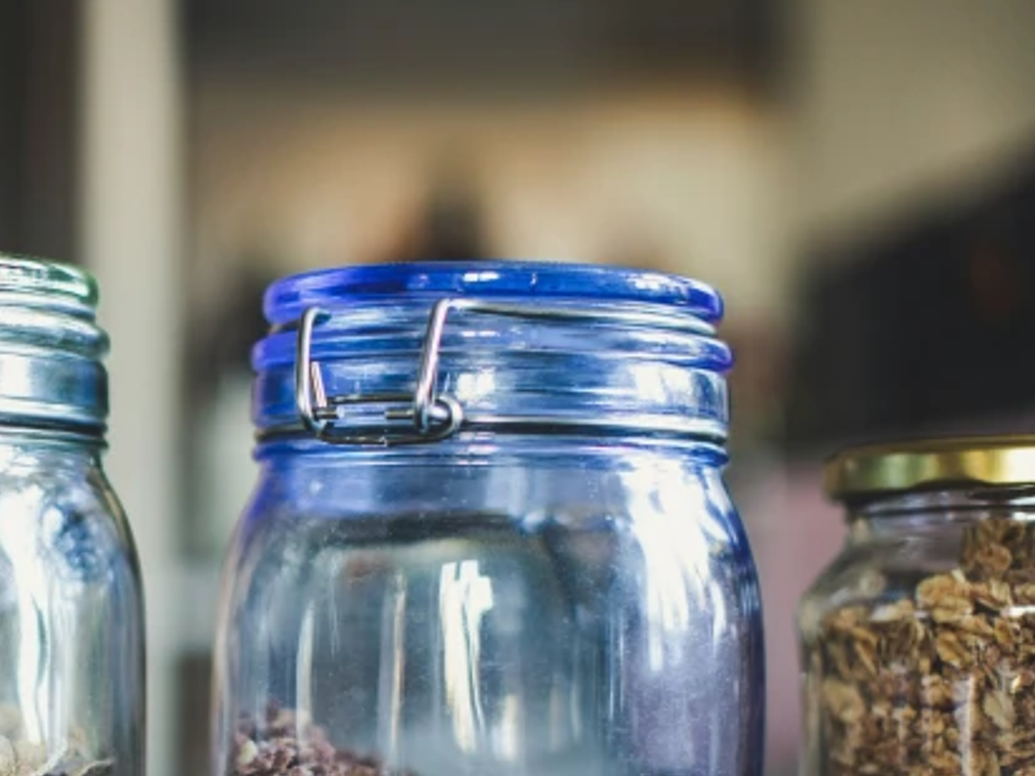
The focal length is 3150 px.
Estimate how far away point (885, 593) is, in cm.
64.1
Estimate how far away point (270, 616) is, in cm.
64.0
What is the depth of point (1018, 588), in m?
0.624
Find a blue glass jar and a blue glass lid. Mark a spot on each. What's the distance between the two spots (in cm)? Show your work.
Blue glass jar: pixel (491, 691), depth ≈ 61.4 cm
Blue glass lid: pixel (491, 352), depth ≈ 61.9 cm
Difference in the image plane ≈ 6.6 cm
Depth difference = 61.9 − 61.4 = 0.5 cm
Distance = √(difference in the image plane² + depth difference²) = √(6.6² + 0.5²) = 6.6 cm
